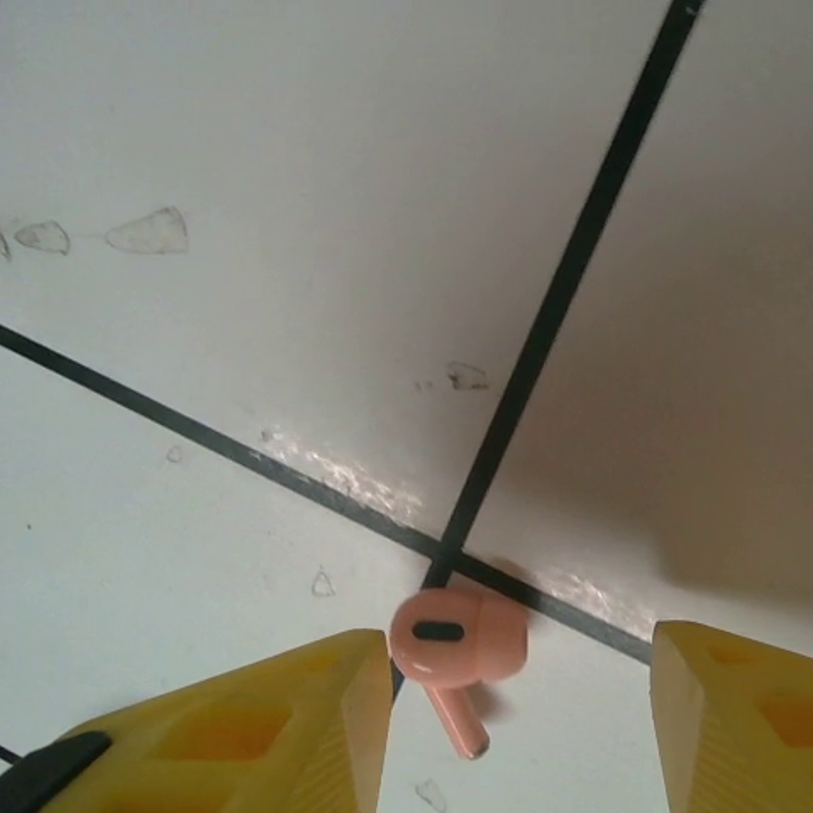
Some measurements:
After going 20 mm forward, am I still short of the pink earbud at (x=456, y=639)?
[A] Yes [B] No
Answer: B
